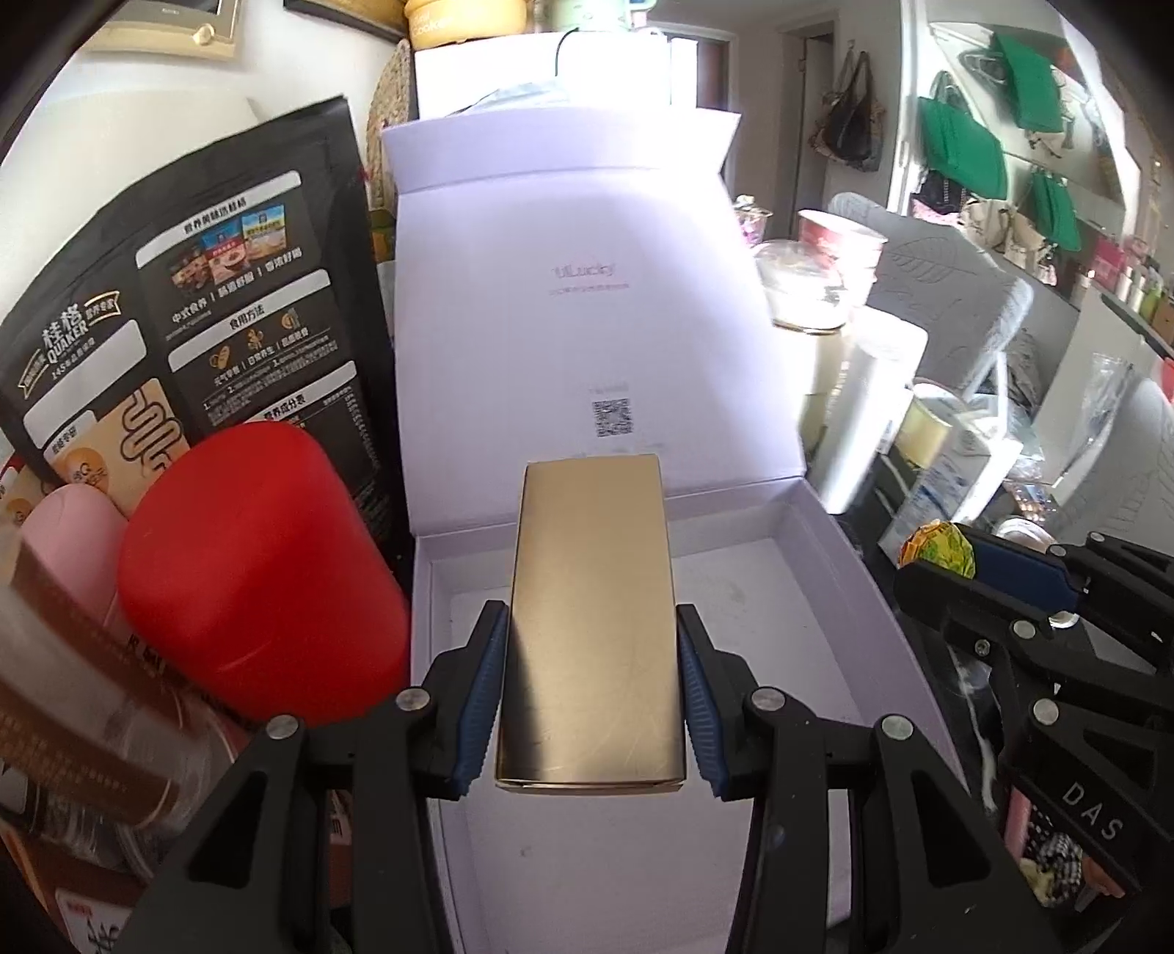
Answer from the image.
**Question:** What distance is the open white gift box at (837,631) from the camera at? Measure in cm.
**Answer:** That's 21.9 cm.

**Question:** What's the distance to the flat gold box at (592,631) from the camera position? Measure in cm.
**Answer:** 11.1 cm from the camera.

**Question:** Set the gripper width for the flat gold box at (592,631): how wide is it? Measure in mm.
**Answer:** It measures about 43 mm.

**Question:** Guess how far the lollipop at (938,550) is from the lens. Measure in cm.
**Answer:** The camera is 10.4 cm from the lollipop at (938,550).

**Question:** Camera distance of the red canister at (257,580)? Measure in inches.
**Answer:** Roughly 4.0 in from the viewpoint.

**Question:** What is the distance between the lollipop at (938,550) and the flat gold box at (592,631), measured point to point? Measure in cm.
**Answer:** I get 10.6 cm.

